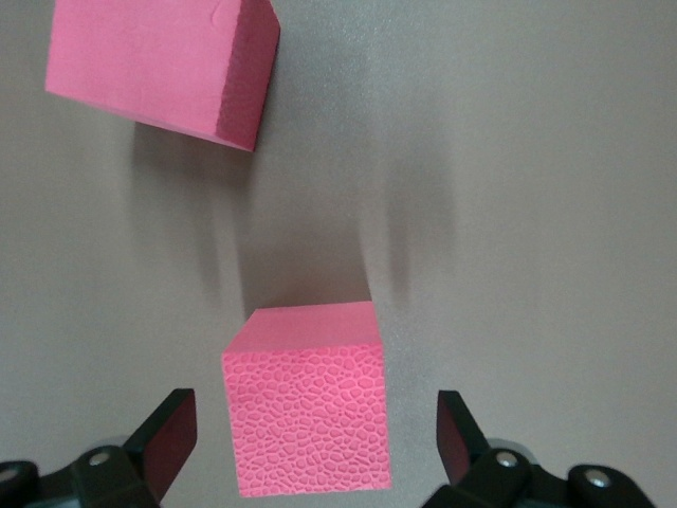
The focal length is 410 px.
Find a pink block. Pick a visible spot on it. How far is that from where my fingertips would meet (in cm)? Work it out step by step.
Where the fingertips would meet: at (316, 413), depth ≈ 16.4 cm
Pink block: at (302, 365), depth ≈ 14.8 cm
Ahead = object depth − fingertip depth = 14.8 − 16.4 = -1.6 cm
Right of the fingertips ≈ -0.4 cm
Down from the fingertips ≈ -2.4 cm
Total distance = √(ahead² + right² + down²) = √((-1.6)² + (-0.4)² + (-2.4)²) = 2.9 cm
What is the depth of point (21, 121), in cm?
19.5
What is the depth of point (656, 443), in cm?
21.8
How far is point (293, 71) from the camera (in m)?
0.190
